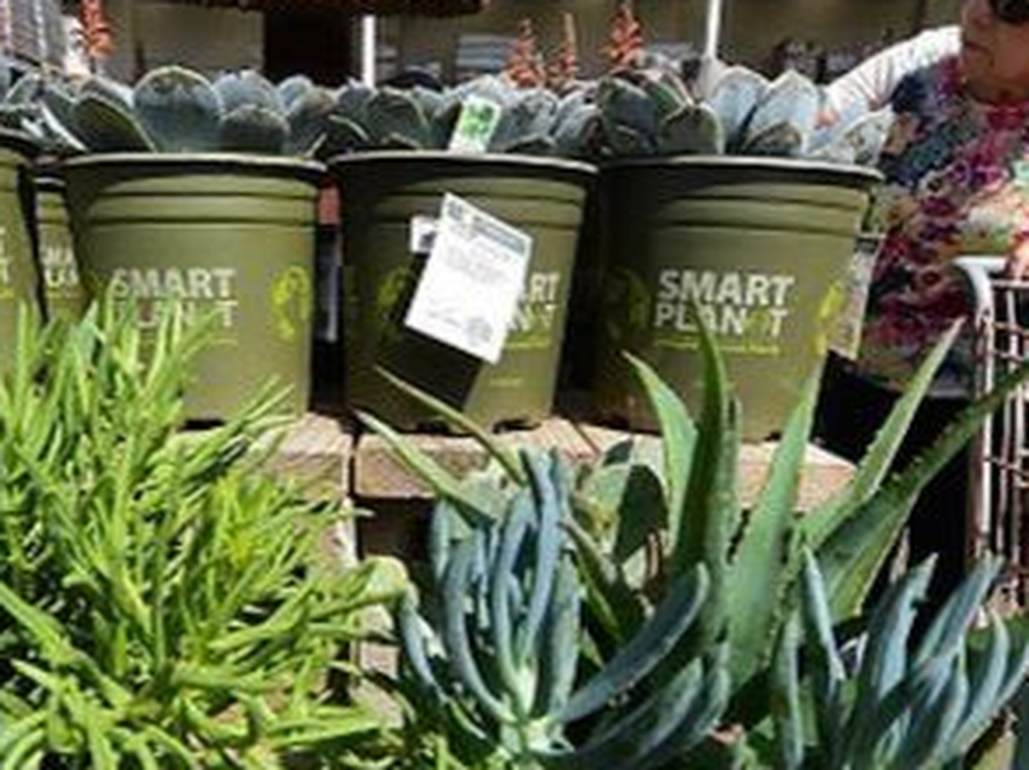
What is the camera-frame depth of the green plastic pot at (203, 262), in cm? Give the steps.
Opposite edges: (198, 153), (198, 421)
True size parallel to the image plane ≈ 20.6 cm
Apparent size = 421 − 153 = 268 px
Focal length ≈ 1100 px
Distance = focal length × true size ÷ apparent size = 1100 × 20.6 ÷ 268 = 84.6 cm
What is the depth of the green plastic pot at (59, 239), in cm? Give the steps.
Opposite edges: (42, 176), (68, 316)
True size parallel to the image plane ≈ 13.3 cm
Apparent size = √((68 − 42)² + (316 − 176)²) = 142 px
Distance = focal length × true size ÷ apparent size = 1100 × 13.3 ÷ 142 = 103.0 cm
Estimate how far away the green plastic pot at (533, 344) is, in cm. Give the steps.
Opposite edges: (433, 151), (433, 430)
True size parallel to the image plane ≈ 21.8 cm
Apparent size = 430 − 151 = 279 px
Distance = focal length × true size ÷ apparent size = 1100 × 21.8 ÷ 279 = 85.9 cm
